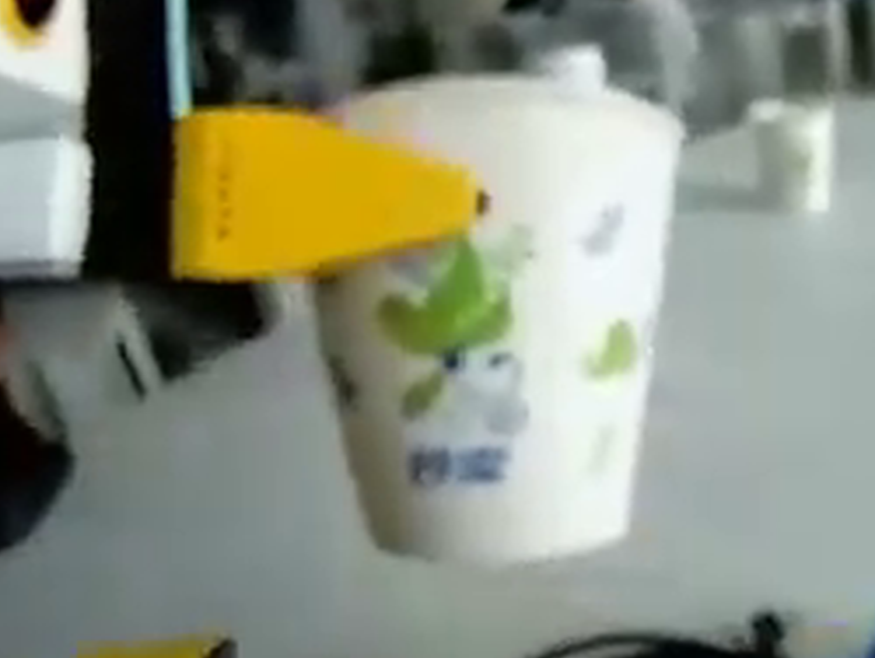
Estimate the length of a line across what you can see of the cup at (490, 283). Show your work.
True size ≈ 8.5 cm
Opposite edges: (459, 560), (515, 70)
Size in pixels = √((515 - 459)² + (560 - 70)²) = 493 px
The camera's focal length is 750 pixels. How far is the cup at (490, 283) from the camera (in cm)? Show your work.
Distance from the camera = focal length · true size / size in pixels = 750 · 8.5 / 493 = 12.9 cm
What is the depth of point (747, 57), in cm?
315.2
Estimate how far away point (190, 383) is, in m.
0.503
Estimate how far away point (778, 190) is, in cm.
59.8
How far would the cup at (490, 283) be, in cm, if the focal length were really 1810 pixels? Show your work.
Distance from the camera = focal length · true size / size in pixels = 1810 · 8.5 / 493 = 31.2 cm
